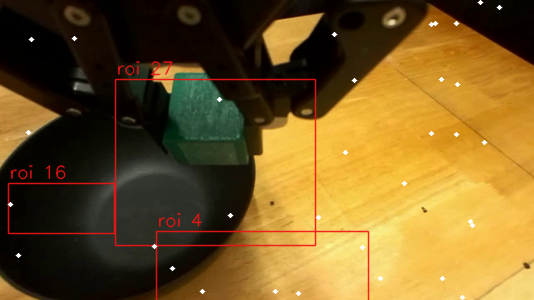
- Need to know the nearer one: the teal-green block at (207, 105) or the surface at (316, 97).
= surface at (316, 97)
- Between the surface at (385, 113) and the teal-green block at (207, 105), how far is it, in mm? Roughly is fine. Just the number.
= 271
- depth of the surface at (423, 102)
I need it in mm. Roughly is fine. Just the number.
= 379
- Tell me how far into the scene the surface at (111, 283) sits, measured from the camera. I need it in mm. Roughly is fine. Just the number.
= 205
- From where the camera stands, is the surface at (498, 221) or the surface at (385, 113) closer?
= surface at (498, 221)
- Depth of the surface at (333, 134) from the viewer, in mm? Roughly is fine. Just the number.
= 331
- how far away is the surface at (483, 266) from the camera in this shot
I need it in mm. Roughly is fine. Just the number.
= 248
